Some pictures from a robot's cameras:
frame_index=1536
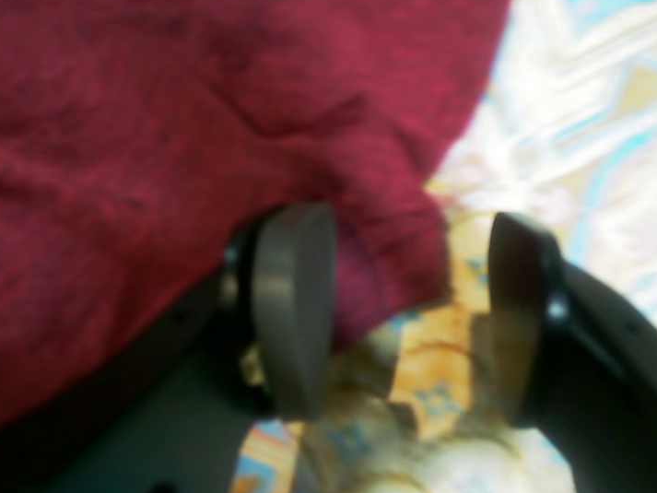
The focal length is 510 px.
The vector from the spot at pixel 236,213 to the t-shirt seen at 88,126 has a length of 48 mm.
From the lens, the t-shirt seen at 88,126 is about 155 mm away.
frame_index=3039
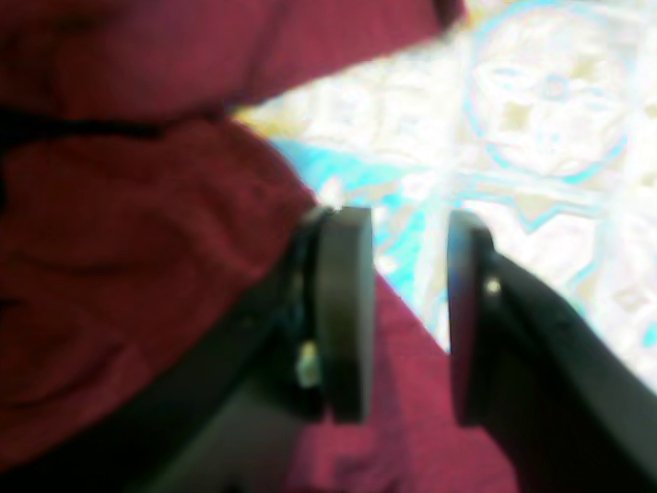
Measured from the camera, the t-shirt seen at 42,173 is 196 mm away.
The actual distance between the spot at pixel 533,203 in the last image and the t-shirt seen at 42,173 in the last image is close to 192 mm.
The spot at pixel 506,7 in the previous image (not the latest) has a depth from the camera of 142 mm.
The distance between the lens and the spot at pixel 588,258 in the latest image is 216 mm.
